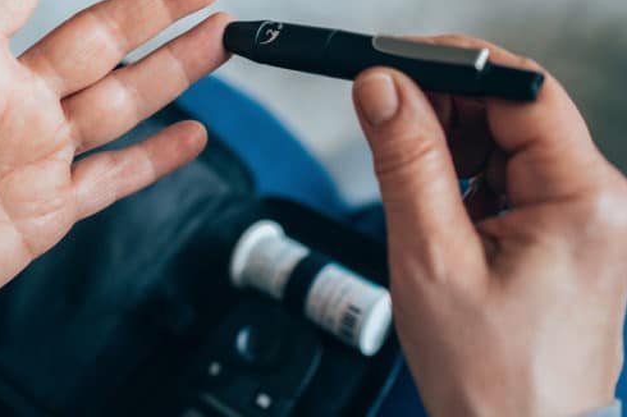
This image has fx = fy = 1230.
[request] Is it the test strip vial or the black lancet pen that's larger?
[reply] I think the black lancet pen.
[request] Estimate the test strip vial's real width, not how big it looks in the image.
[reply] Best guess: 2.2cm.
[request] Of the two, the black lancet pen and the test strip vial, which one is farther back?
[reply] My answer is the test strip vial.
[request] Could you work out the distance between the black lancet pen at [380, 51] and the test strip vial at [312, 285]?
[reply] ~11.1cm
